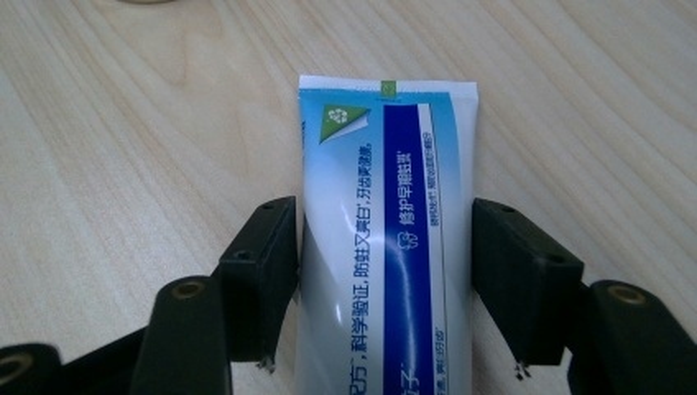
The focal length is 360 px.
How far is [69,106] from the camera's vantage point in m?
0.123

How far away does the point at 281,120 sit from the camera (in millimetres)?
122

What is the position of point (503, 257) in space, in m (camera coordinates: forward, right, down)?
(0.076, 0.033, 0.013)

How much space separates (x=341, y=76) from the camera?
0.127m

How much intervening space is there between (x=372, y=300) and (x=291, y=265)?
0.022 meters

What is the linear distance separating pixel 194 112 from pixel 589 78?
14.0 cm

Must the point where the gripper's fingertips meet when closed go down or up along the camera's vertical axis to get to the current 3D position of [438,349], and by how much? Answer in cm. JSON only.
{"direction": "down", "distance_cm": 3.2}

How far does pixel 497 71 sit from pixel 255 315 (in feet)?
0.376

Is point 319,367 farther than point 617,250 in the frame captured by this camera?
No

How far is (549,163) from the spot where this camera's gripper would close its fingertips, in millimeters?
61

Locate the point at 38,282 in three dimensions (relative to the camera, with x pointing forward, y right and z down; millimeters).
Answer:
(107, -93, 26)

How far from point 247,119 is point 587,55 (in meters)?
0.124

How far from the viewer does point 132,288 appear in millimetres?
107

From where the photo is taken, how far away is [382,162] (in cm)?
10.3

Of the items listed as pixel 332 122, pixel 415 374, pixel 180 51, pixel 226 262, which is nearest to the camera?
pixel 226 262

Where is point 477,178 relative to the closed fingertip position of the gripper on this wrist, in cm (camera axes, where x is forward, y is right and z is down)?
(0.4, 3.3, -1.3)

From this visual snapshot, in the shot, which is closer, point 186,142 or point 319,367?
point 319,367

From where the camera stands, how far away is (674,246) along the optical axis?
11.0 centimetres

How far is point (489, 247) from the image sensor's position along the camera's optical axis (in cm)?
8.1

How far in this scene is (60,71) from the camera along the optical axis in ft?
0.418

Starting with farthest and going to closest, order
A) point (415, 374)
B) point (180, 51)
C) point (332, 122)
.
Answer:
1. point (180, 51)
2. point (332, 122)
3. point (415, 374)

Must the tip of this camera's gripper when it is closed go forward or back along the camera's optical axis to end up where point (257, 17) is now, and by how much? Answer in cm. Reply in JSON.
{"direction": "forward", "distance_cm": 2.1}

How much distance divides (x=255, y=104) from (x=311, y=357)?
0.277 feet

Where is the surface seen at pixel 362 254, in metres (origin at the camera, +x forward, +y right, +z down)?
(0.081, 0.003, 0.013)

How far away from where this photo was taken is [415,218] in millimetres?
98

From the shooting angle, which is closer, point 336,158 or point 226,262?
point 226,262
